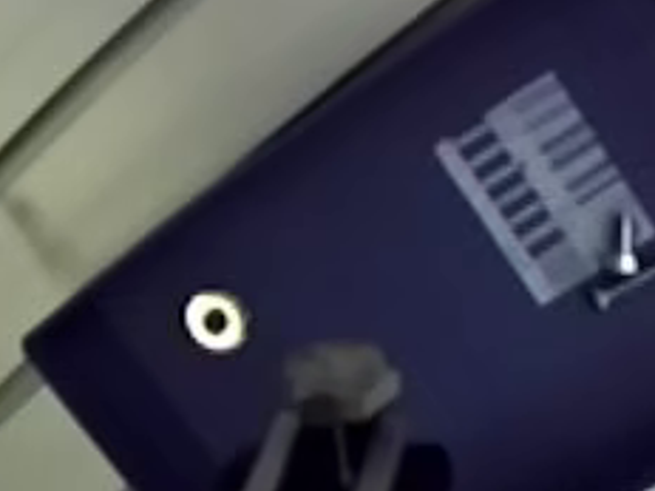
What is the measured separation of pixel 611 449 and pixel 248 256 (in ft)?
0.364

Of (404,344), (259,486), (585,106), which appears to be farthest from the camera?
(404,344)

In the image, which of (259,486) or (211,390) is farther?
(211,390)

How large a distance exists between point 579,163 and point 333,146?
6.3 centimetres

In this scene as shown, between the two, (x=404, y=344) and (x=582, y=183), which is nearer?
(x=582, y=183)

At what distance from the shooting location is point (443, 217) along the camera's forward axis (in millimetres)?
278

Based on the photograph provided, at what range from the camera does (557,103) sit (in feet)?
0.867

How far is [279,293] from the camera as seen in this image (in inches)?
11.53

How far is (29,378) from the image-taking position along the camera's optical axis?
33.2 centimetres

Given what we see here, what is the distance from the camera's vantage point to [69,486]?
33.3cm

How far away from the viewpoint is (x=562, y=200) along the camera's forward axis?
0.888 ft

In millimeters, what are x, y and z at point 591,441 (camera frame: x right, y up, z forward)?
(71, -53, 286)

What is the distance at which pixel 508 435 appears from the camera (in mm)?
291

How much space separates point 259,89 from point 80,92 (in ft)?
0.183

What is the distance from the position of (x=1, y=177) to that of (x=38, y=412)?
7.2cm

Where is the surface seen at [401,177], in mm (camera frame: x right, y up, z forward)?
(19, 17, 278)

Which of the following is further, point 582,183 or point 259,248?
point 259,248

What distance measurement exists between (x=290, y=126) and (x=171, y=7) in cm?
4.8

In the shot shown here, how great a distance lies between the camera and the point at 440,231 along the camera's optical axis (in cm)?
27.9

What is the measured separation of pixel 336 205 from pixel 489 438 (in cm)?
7.6

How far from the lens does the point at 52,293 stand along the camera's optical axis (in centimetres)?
31.3

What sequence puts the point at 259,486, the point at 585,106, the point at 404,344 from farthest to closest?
the point at 404,344 > the point at 585,106 > the point at 259,486

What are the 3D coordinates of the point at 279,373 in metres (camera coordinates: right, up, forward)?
(-0.013, -0.035, 0.299)
